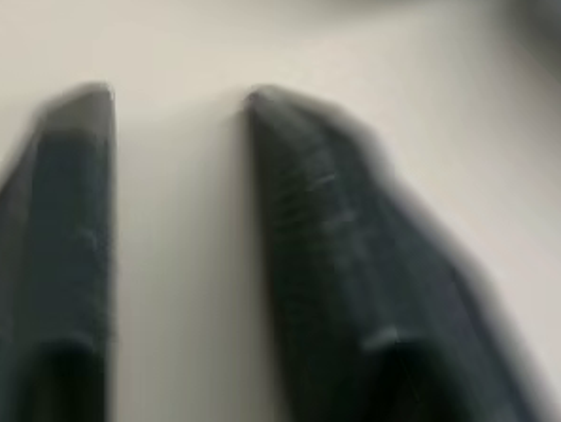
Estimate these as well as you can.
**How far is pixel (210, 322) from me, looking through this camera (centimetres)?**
I'd say 8.6 centimetres.

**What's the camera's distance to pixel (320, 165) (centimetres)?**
Maybe 7.4 centimetres.

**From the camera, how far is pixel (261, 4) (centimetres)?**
Estimated at 10.9 centimetres.

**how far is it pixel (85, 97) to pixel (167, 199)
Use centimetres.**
About 1.7 centimetres apart.

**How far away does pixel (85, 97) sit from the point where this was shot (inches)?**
It's roughly 3.7 inches from the lens.

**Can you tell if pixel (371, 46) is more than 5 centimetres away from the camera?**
yes

